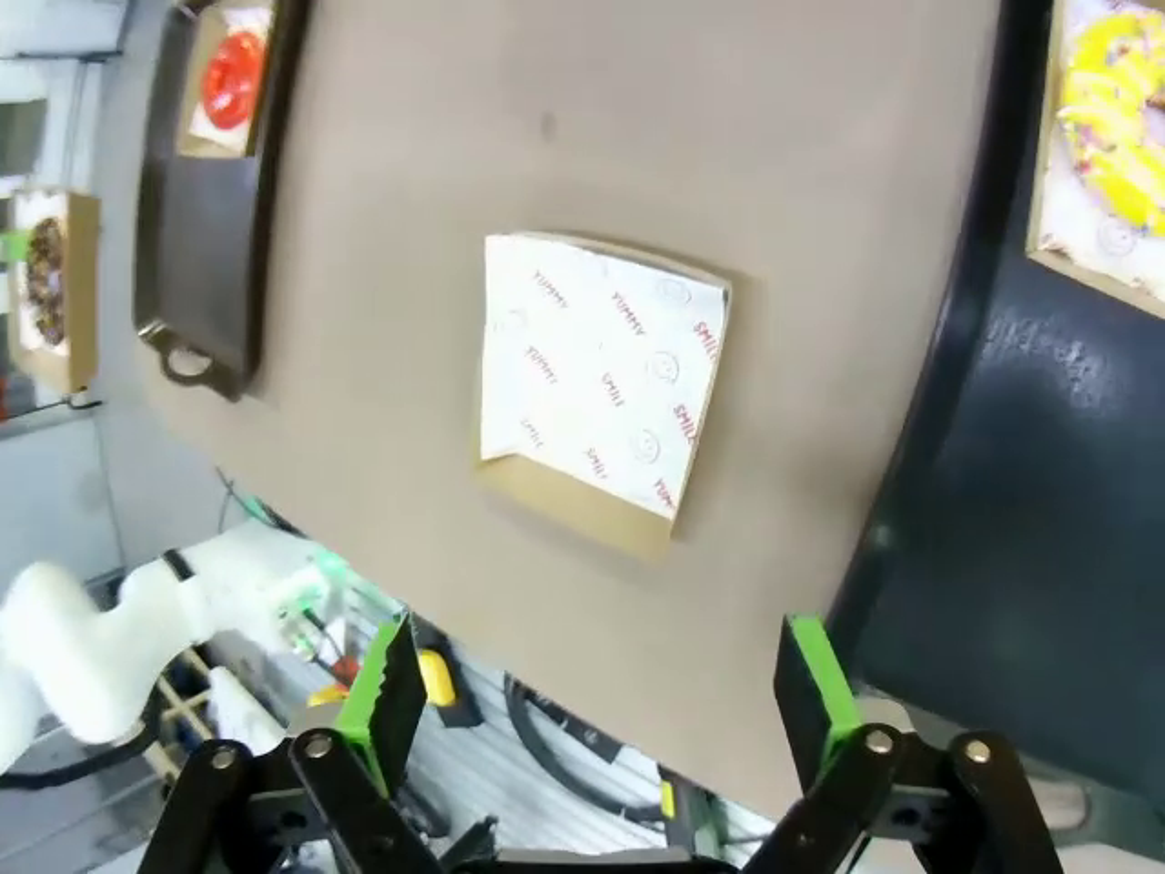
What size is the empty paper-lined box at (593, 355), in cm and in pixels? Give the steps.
Real size ≈ 15.0 cm
Opposite edges: (563, 524), (613, 244)
Size in the image = √((613 - 563)² + (524 - 244)²) = 284 px
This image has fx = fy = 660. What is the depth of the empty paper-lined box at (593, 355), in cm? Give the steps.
Depth = focal length · real size / size in the image = 660 · 15.0 / 284 = 34.9 cm
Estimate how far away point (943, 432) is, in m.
0.26
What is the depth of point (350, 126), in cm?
40.9
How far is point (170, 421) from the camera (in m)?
0.66
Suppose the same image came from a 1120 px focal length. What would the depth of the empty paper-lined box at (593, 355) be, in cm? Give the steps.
Depth = focal length · real size / size in the image = 1120 · 15.0 / 284 = 59.2 cm
